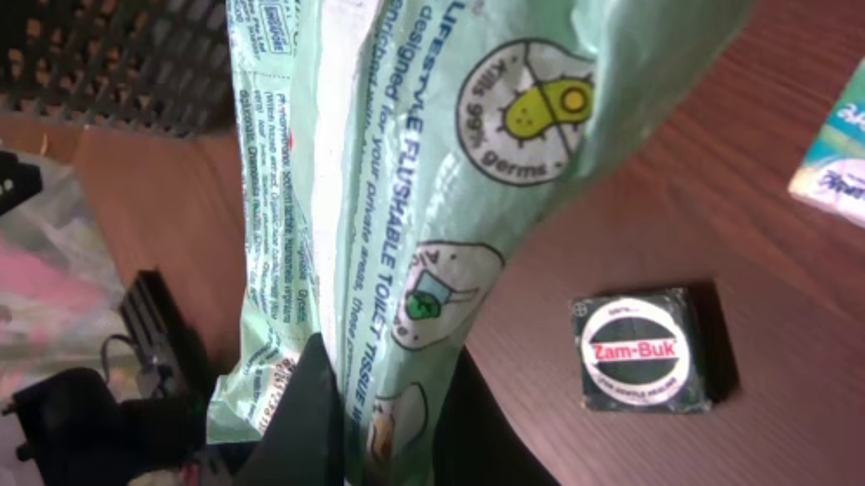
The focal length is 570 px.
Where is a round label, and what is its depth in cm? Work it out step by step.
Location: (525, 98)
Opposite edges: (489, 176), (555, 44)
Apparent size = sqrt((555 - 489)**2 + (176 - 44)**2) = 148 px
True size ~ 1.6 cm
Distance from the camera = focal length * true size / apparent size = 570 * 1.6 / 148 = 6.2 cm
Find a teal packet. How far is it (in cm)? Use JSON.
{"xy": [862, 176], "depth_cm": 25.6}
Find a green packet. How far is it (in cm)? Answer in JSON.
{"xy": [475, 40], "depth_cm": 6.1}
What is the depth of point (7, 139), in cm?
84.8
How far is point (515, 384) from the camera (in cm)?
36.8
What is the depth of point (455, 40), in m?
0.062
